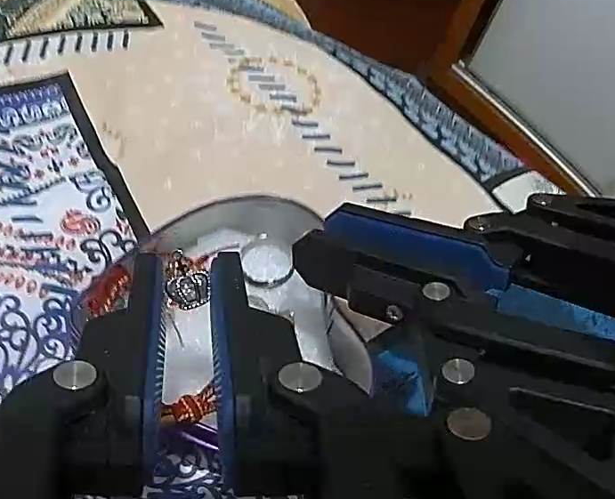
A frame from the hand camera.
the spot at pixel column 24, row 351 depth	18 centimeters.
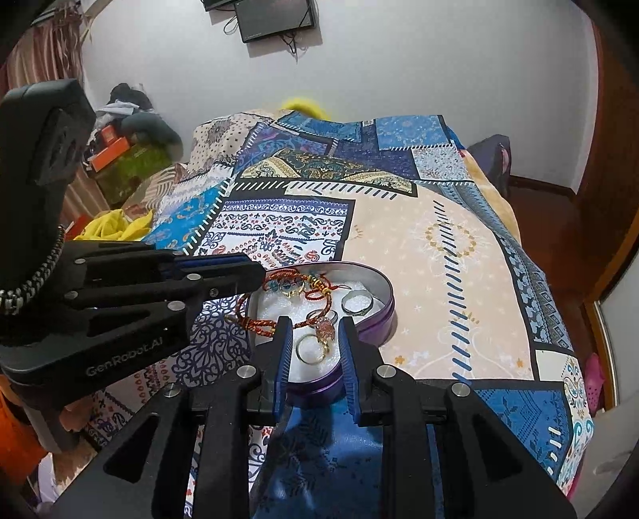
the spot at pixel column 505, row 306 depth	15 centimeters.
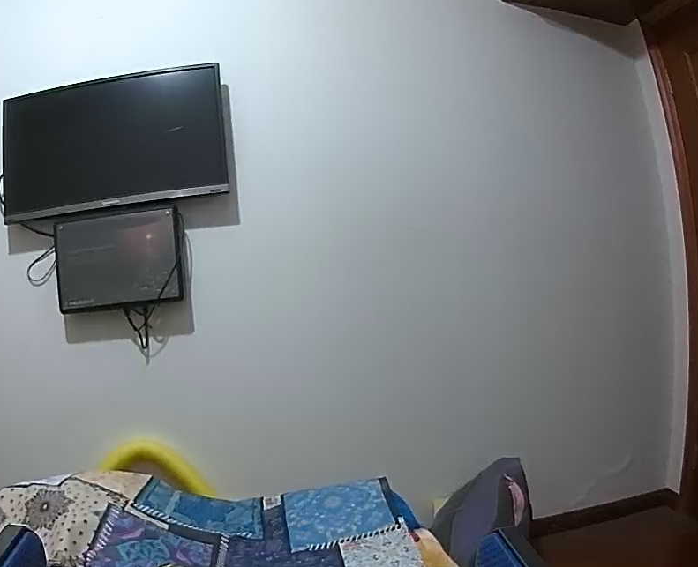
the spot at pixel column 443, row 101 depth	180 centimeters.
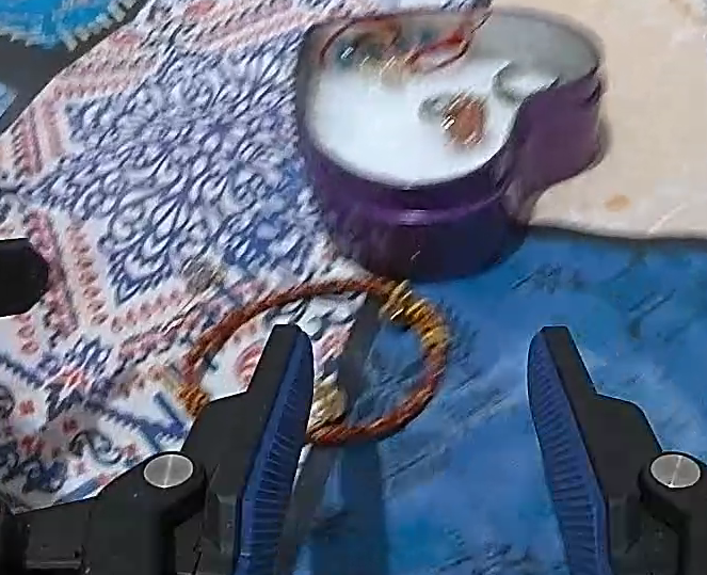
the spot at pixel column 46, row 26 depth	28 centimeters.
